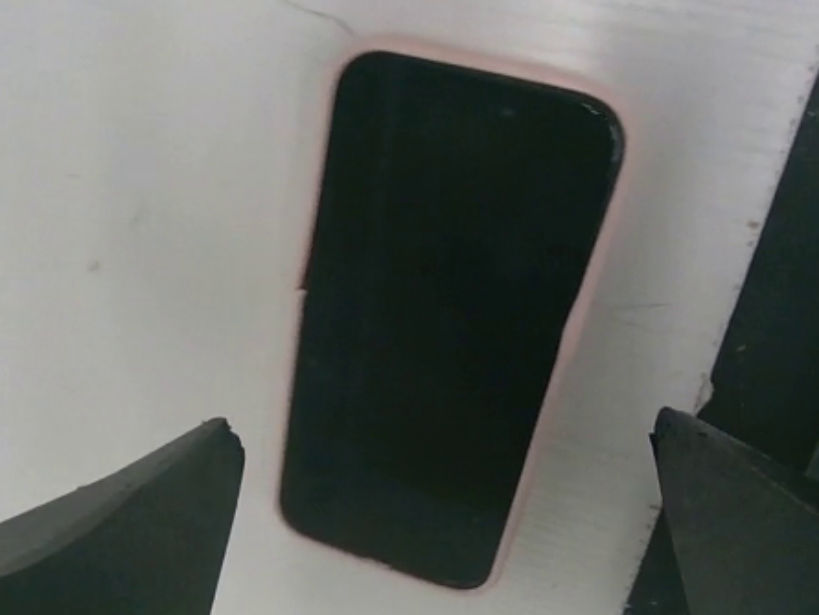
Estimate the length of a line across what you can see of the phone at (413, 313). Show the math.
Real size ≈ 7.0 cm
Endpoints: (303, 286), (558, 350)
Size in pixels = sqrt((558 - 303)^2 + (350 - 286)^2) = 263 px
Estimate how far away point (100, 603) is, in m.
0.090
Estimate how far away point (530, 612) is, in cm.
22.1
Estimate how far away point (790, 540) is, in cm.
9.2
